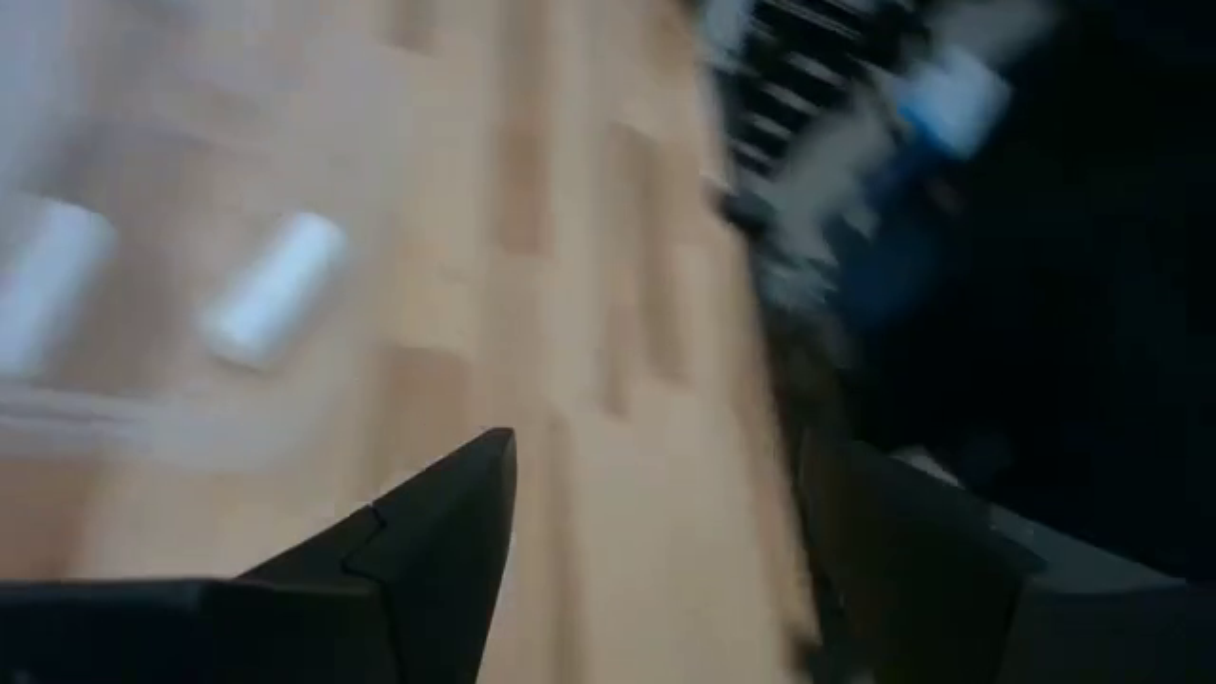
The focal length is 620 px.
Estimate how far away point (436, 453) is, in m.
0.292
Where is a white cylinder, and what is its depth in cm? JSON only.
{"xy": [255, 316], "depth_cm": 28.1}
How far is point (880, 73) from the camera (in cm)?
72.8
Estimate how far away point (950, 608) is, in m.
0.068
